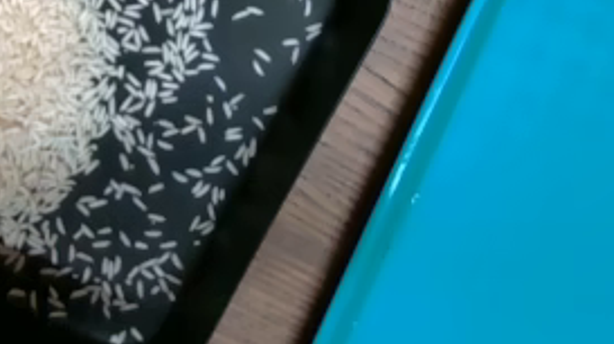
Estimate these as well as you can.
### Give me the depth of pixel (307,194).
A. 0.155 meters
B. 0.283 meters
B

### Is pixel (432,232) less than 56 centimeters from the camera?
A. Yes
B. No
A

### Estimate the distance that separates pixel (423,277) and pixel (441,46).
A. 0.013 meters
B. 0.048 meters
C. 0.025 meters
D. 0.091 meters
D

